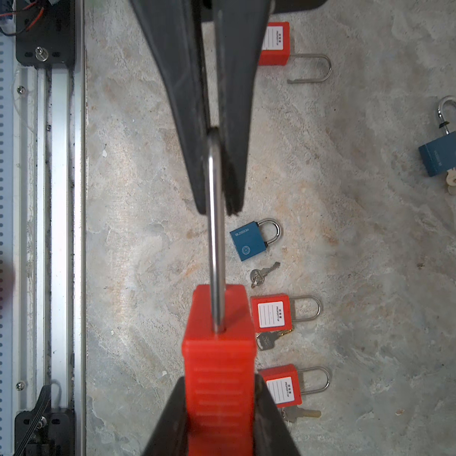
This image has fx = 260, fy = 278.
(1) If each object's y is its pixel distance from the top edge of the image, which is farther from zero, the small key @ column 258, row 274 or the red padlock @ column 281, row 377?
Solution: the red padlock
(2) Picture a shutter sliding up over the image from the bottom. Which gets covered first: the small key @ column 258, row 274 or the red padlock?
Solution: the red padlock
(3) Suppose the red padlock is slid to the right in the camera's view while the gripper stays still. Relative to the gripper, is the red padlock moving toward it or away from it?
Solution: away from it
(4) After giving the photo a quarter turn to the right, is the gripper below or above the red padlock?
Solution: above
